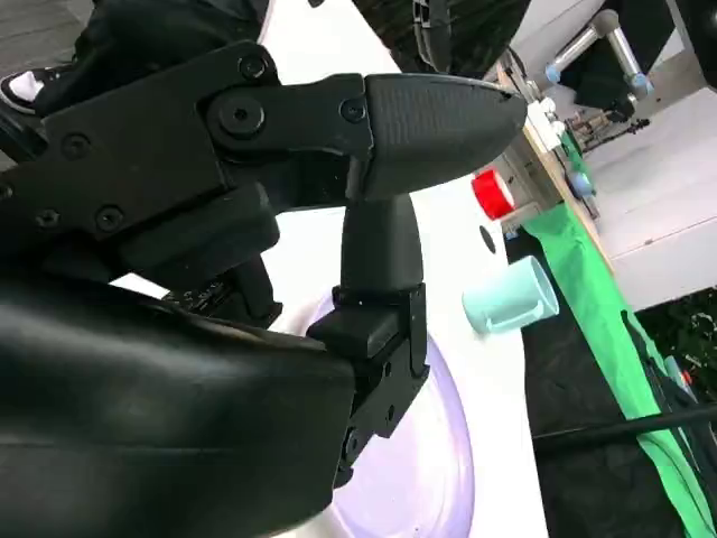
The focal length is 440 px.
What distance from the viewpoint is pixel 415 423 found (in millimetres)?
324

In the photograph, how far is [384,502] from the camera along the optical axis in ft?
0.87

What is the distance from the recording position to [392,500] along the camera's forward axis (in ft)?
0.89

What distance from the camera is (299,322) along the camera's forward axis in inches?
11.17

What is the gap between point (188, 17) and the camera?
0.72 metres

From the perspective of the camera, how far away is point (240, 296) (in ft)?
0.41
